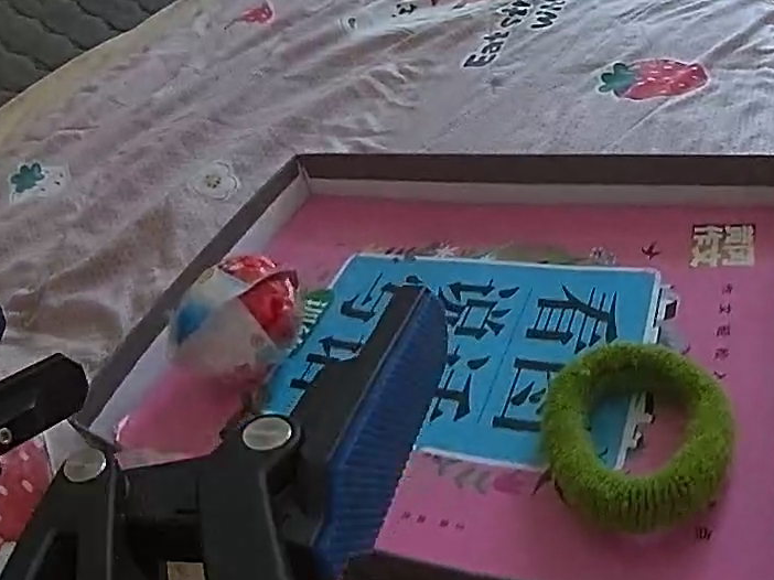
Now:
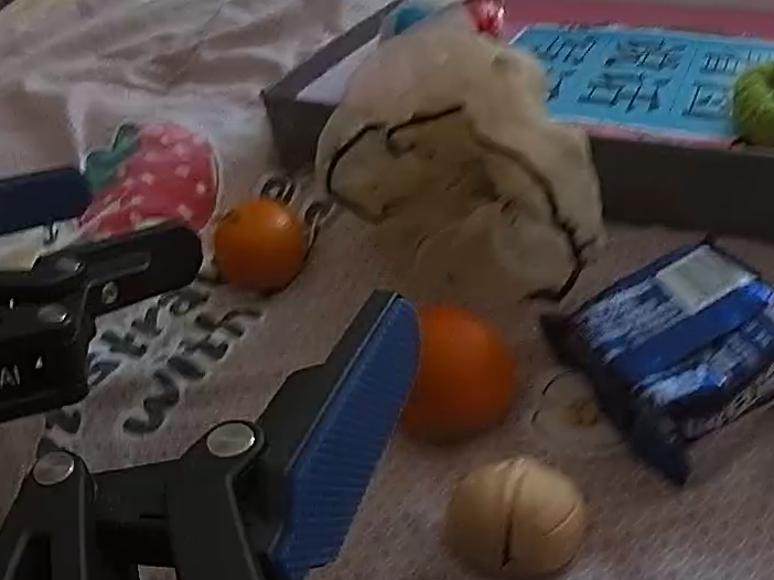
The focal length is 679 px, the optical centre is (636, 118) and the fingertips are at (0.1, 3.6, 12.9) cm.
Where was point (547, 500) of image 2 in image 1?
out of view
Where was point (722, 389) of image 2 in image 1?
out of view
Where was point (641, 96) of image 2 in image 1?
[450, 392]
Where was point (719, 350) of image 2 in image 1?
out of view
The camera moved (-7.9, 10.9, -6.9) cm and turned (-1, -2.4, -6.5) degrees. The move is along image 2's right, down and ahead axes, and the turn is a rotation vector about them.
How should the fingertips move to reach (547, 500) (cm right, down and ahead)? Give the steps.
Same point in image 1: out of view, so can't triangulate
Estimated depth ≈ 13.6 cm
Right of the camera ≈ -2.0 cm
Down from the camera ≈ 8.7 cm
Offset = (right, down, depth) − fingertips = (-2.0, 8.7, 13.6) − (0.1, 3.6, 12.9) = (-2.1, 5.1, 0.7) cm
Is that point where the fingertips would close? no
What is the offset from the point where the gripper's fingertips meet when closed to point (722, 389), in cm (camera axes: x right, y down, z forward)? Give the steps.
Same point in image 1: out of view, so can't triangulate
Estimated depth ≈ 16.5 cm
Right of the camera ≈ 2.2 cm
Down from the camera ≈ 7.0 cm
Offset = (right, down, depth) − fingertips = (2.2, 7.0, 16.5) − (0.1, 3.6, 12.9) = (2.1, 3.4, 3.6) cm
Is that point where the fingertips would close? no
